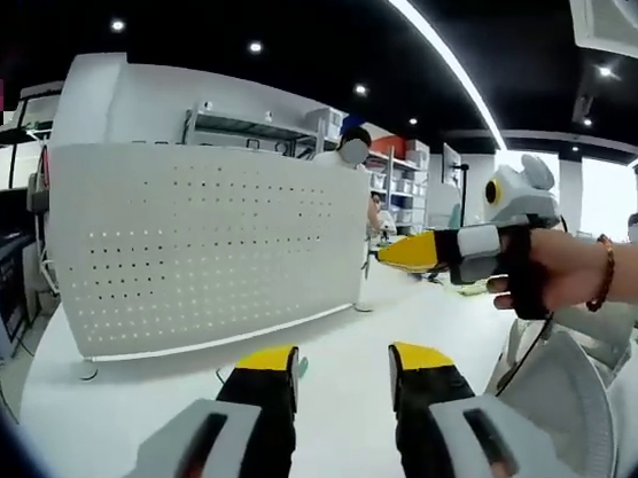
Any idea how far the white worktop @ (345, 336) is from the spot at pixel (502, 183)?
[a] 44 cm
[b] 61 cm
[a] 44 cm
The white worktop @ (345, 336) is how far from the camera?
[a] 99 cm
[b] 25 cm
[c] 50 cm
[c] 50 cm
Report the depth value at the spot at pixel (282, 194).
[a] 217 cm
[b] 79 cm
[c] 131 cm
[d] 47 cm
[d] 47 cm
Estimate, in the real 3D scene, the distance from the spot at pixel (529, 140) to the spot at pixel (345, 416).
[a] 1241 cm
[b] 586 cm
[b] 586 cm
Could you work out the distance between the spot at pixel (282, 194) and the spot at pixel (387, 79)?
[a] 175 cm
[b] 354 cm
[b] 354 cm
